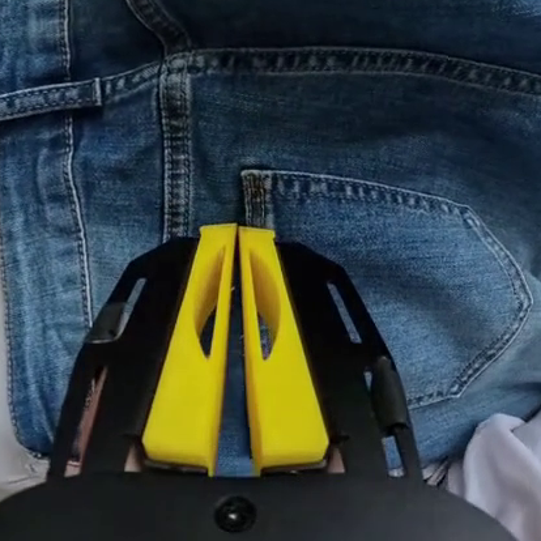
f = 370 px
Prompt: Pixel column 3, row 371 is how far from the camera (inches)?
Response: Its depth is about 7.8 in.

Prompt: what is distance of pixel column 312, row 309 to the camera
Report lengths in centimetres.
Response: About 9.3 cm from the camera.

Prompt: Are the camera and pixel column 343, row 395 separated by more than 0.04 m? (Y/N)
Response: Y

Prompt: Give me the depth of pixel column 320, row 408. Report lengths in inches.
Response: Looks like 2.9 in.

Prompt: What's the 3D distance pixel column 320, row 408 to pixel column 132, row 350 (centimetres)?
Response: It's about 4.2 cm.

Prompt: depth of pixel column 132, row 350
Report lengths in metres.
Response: Pixel column 132, row 350 sits about 0.078 m away.

